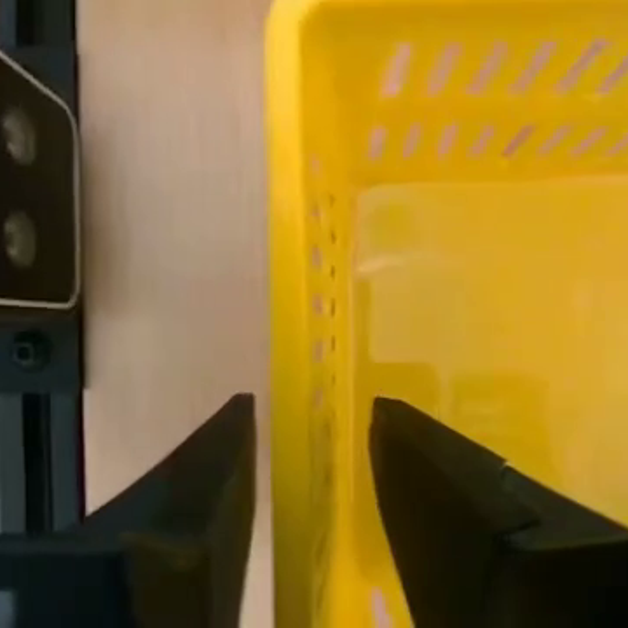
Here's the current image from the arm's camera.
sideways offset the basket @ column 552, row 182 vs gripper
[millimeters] right by 53
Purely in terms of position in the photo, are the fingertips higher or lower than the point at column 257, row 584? higher
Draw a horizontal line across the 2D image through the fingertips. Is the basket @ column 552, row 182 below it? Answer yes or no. no
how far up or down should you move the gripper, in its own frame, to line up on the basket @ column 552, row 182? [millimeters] up by 40
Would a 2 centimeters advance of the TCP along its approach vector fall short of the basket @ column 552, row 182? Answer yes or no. yes
